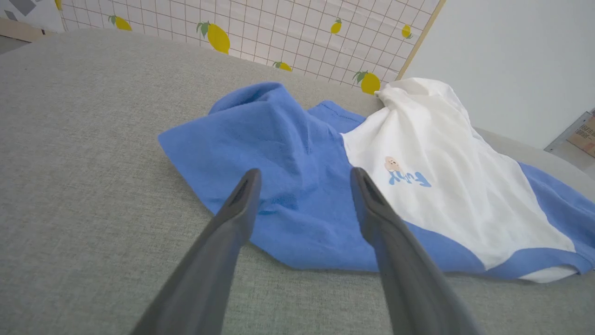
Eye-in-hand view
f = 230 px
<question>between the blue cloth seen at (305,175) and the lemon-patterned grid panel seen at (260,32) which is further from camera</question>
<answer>Comparing the lemon-patterned grid panel seen at (260,32) and the blue cloth seen at (305,175), the more distant object is the lemon-patterned grid panel.</answer>
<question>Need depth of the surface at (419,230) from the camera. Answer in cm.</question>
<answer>The surface at (419,230) has a depth from the camera of 16.4 cm.</answer>
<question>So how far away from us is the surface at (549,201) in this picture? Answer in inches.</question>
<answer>In this image, the depth of the surface at (549,201) is roughly 9.9 in.</answer>
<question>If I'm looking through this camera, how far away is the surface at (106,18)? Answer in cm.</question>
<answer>Along the camera's viewing axis, the surface at (106,18) is 77.2 cm out.</answer>
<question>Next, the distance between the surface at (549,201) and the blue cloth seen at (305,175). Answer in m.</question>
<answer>The straight-line distance between the surface at (549,201) and the blue cloth seen at (305,175) is 0.308 m.</answer>
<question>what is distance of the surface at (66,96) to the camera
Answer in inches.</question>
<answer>From where the picture was taken, the surface at (66,96) is about 7.8 in away.</answer>
